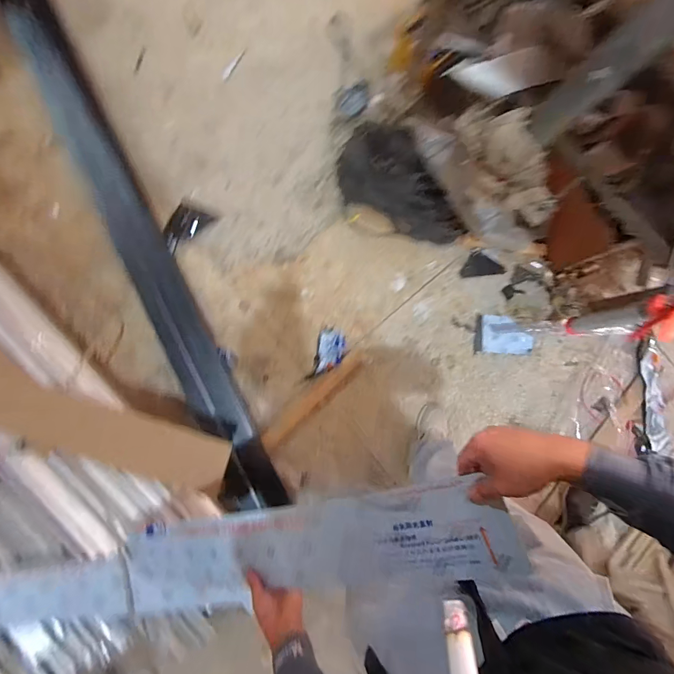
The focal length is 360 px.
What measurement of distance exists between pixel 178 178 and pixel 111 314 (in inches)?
22.51

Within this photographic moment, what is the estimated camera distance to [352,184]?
4.921ft

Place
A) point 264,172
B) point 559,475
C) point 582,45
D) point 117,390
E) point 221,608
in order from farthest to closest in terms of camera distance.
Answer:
point 264,172, point 117,390, point 221,608, point 582,45, point 559,475

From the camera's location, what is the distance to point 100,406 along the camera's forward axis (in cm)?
113.2

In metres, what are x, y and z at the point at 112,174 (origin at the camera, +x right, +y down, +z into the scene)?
(-0.803, -0.579, 1.294)

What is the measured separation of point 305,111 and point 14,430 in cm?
157.5

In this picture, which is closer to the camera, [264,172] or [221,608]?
[221,608]

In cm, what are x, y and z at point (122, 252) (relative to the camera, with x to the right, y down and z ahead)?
(-76.3, -30.3, 129.1)

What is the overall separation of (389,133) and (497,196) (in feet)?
2.052

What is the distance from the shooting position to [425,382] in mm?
1445

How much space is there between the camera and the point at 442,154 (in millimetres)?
1422

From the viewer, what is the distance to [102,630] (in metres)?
1.071

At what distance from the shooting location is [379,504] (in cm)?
56.1

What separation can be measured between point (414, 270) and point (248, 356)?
2.424 ft

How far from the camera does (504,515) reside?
48.0cm

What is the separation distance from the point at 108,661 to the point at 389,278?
1.568 metres

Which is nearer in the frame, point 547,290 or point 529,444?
point 529,444

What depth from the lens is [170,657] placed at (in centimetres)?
110.2

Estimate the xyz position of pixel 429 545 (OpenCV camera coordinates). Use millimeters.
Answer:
(136, 306, 531)

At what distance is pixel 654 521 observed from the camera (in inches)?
13.70

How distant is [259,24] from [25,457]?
178.8cm

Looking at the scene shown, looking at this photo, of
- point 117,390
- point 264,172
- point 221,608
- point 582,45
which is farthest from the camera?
point 264,172

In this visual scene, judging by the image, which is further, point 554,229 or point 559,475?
point 554,229
